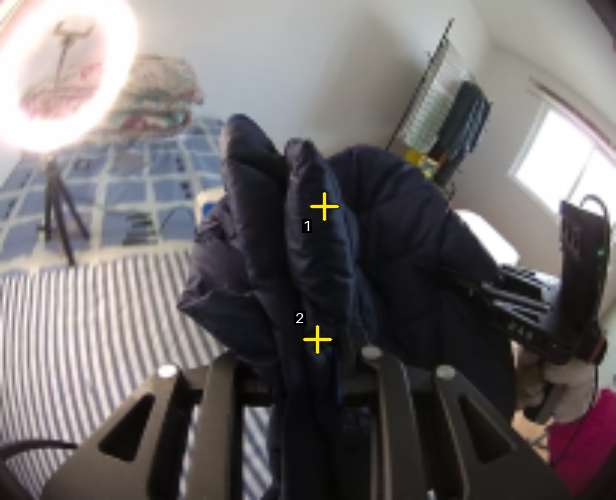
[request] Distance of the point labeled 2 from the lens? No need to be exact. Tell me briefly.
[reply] Around 0.08 metres.
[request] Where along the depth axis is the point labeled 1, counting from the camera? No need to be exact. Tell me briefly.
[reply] 0.08 metres, roughly.
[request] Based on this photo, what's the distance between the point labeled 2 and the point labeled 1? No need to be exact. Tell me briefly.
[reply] Estimated: 0.05 metres.
